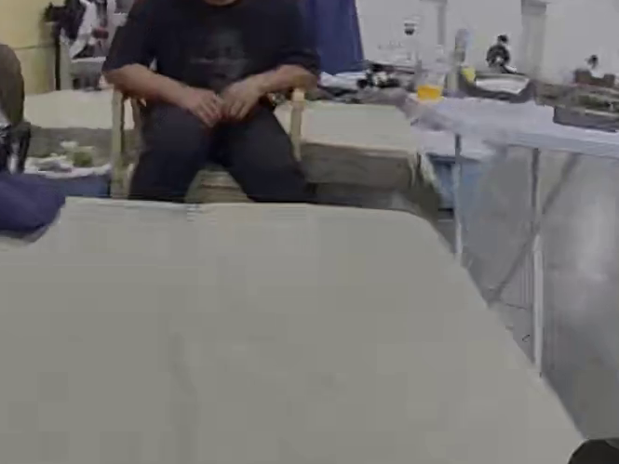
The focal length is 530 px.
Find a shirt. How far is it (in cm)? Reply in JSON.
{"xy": [198, 42], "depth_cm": 145.9}
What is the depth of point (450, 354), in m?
0.59
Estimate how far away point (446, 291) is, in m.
0.75
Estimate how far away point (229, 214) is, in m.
1.01
